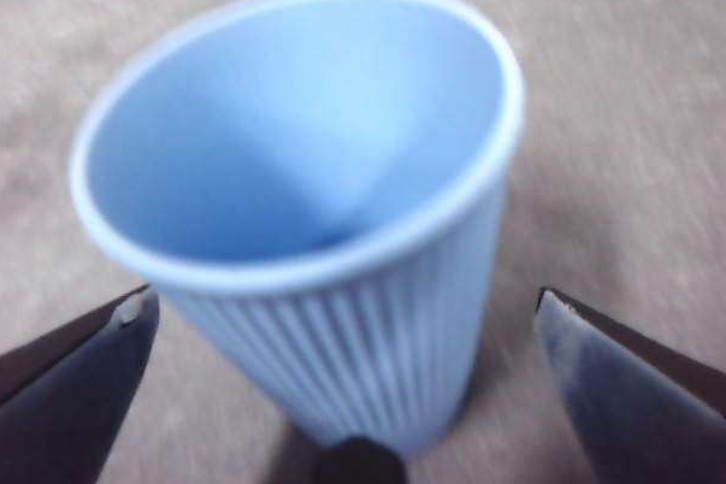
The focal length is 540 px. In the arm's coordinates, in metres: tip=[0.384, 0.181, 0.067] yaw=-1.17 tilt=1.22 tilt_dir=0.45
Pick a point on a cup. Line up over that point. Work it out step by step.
Cup: pixel (317, 208)
Going straight down, the gripper lands at: (372, 404)
Error right in the picture ≈ -0.010 m
Error up in the picture ≈ 0.037 m
Picture right, in the arm's axes = (cos(yaw), sin(yaw)) = (cos(-1.17), sin(-1.17)) = (0.390, -0.921)
Picture up, in the arm's axes = (-sin(yaw), cos(yaw)) = (0.921, 0.390)
Move = error right × picture right + error up × picture up = -0.010 × (0.390, -0.921) + 0.037 × (0.921, 0.390) = (0.030, 0.024) m
Goal = tip + move = (0.384, 0.181) + (0.030, 0.024) = (0.414, 0.205) m
Length of the move = √(0.030² + 0.024²) = 0.038 m
Lined up before the move (within 0.02 m)? 0.038 ≥ 0.02, so no
